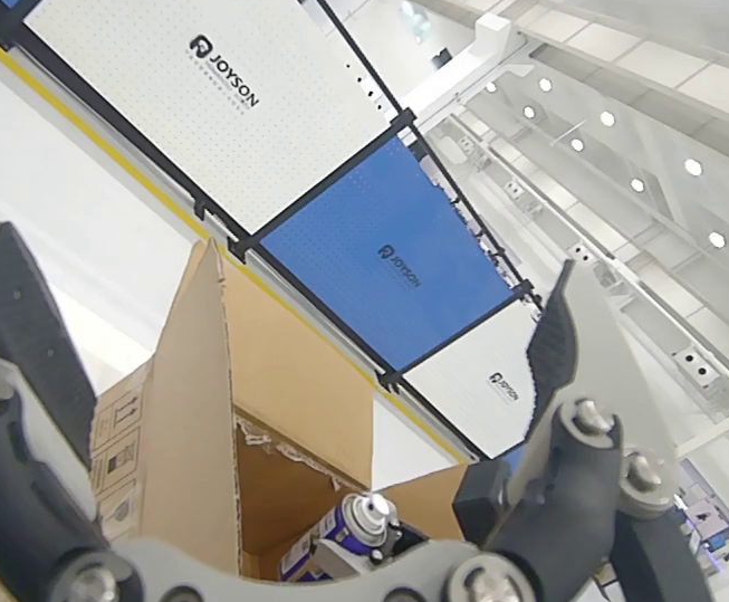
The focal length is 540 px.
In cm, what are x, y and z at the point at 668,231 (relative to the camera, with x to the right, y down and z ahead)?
(390.6, -90.9, 729.9)

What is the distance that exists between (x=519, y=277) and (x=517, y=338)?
494 mm

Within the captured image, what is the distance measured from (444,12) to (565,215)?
10.368ft

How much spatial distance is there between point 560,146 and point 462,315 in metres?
5.09

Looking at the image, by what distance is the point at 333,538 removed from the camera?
43.7 centimetres

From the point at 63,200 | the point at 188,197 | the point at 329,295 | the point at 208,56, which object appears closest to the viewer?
the point at 63,200

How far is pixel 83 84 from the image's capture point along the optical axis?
6.735 ft

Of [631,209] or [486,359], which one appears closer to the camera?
[486,359]

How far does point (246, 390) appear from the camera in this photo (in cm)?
46.4

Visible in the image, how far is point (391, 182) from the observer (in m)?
2.79

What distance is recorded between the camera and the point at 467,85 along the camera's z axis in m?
7.20

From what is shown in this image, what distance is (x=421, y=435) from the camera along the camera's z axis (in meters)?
3.82

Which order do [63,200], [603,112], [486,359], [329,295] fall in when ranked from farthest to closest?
[603,112] → [486,359] → [329,295] → [63,200]

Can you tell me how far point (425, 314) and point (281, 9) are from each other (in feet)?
6.49

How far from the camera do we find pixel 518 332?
145.61 inches

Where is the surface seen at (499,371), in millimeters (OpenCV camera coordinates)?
(914, 471, 3880)

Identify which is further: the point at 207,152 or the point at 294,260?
the point at 294,260

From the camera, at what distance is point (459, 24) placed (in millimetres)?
7145

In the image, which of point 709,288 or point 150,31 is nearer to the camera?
point 150,31

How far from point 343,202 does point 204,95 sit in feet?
2.98

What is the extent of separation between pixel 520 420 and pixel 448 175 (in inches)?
86.12

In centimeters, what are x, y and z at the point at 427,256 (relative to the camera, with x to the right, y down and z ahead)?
(35.9, -26.2, 314.6)

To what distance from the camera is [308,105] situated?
7.852 ft
